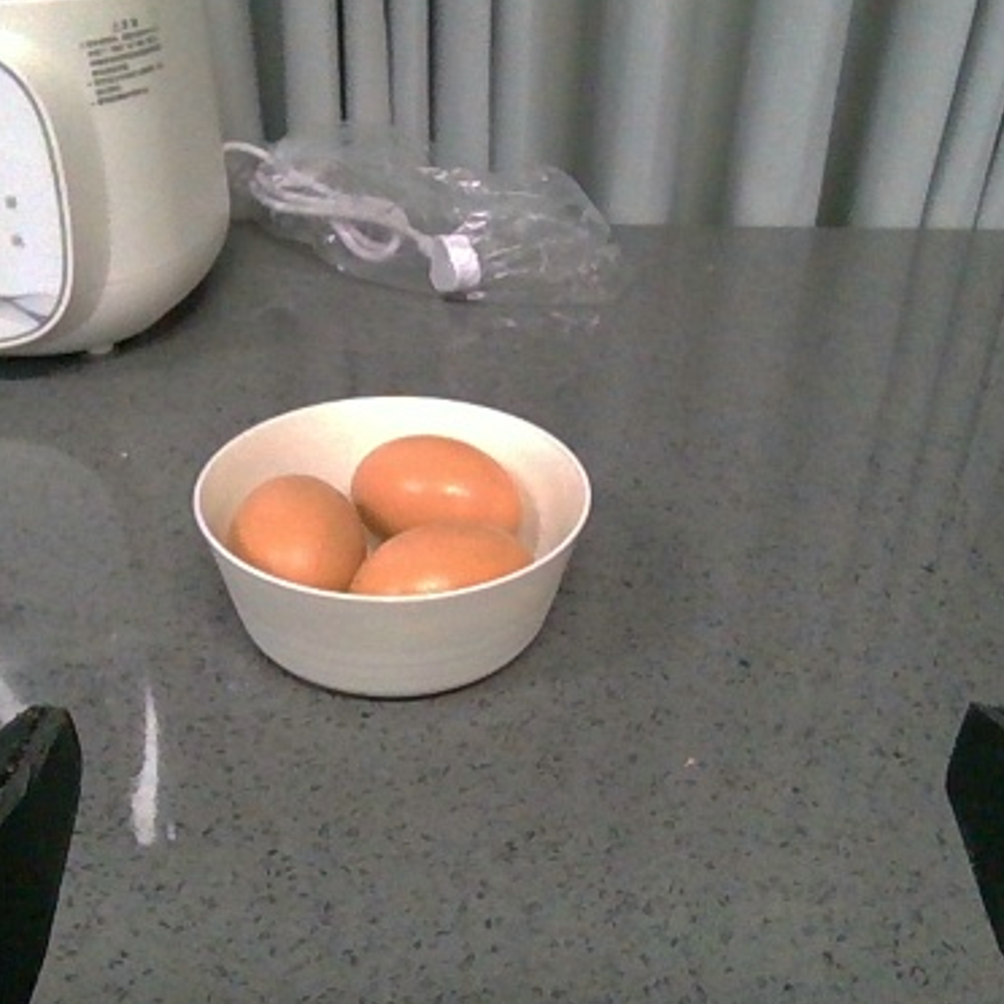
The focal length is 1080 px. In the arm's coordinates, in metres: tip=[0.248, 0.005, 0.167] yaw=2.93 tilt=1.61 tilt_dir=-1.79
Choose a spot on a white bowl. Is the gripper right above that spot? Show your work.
White bowl: at (389, 646)
Where the gripper would land: below the image
Error right in the image ≈ -0.016 m
Error up in the image ≈ 0.157 m
Image right, in the arm's axes = (cos(yaw), sin(yaw)) = (cos(2.93), sin(2.93)) = (-0.978, 0.210)
Image up, in the arm's axes = (-sin(yaw), cos(yaw)) = (-0.210, -0.978)
Move = error right * image right + error up * image up = -0.016 * (-0.978, 0.210) + 0.157 * (-0.210, -0.978) = (-0.017, -0.157) m
New position = tip + move = (0.248, 0.005) + (-0.017, -0.157) = (0.231, -0.152) m
Distance to move = sqrt((-0.017)^2 + (-0.157)^2) = 0.158 m
Lined up (within 0.02 m)? 0.158 >= 0.02, so no
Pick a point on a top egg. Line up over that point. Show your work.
Top egg: at (414, 481)
Where the gripper would land: below the image
Error right in the image ≈ -0.009 m
Error up in the image ≈ 0.228 m
Image right, in the arm's axes = (cos(yaw), sin(yaw)) = (cos(2.93), sin(2.93)) = (-0.978, 0.210)
Image up, in the arm's axes = (-sin(yaw), cos(yaw)) = (-0.210, -0.978)
Move = error right * image right + error up * image up = -0.009 * (-0.978, 0.210) + 0.228 * (-0.210, -0.978) = (-0.039, -0.225) m
New position = tip + move = (0.248, 0.005) + (-0.039, -0.225) = (0.209, -0.220) m
Distance to move = sqrt((-0.039)^2 + (-0.225)^2) = 0.228 m
Lined up before moving (within 0.02 m)? 0.228 >= 0.02, so no
